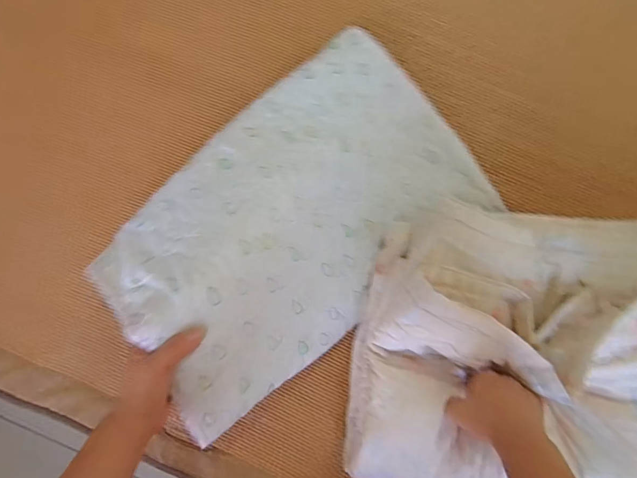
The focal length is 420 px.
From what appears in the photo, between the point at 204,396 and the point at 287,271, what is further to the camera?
the point at 287,271

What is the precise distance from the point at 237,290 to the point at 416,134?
12.39 inches

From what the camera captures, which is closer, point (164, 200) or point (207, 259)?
point (207, 259)

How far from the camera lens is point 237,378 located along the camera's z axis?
45.1 cm

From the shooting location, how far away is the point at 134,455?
382 millimetres

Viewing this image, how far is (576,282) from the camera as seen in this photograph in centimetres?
51.1

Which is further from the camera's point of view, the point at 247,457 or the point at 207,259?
the point at 247,457

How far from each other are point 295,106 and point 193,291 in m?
0.271

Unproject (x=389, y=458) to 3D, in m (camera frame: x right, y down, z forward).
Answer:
(0.079, 0.248, 0.489)

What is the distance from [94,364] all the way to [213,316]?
25.8 centimetres

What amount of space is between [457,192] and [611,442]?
0.328m

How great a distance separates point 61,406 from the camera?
0.543 meters

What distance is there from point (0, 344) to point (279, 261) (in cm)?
42.1

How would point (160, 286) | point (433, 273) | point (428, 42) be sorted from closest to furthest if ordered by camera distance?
point (160, 286) < point (433, 273) < point (428, 42)

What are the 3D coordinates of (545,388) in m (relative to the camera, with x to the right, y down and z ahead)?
(0.242, 0.161, 0.481)

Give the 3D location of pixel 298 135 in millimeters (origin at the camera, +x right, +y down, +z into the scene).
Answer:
(-26, -128, 525)

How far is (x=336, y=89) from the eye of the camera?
0.557 meters

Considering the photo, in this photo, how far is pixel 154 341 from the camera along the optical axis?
40.4cm

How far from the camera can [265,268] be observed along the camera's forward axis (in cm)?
47.6

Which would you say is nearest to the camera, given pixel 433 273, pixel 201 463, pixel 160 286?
pixel 160 286

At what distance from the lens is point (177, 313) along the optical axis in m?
0.413

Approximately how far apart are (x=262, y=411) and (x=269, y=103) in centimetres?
41.1

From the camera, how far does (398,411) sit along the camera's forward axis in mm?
487
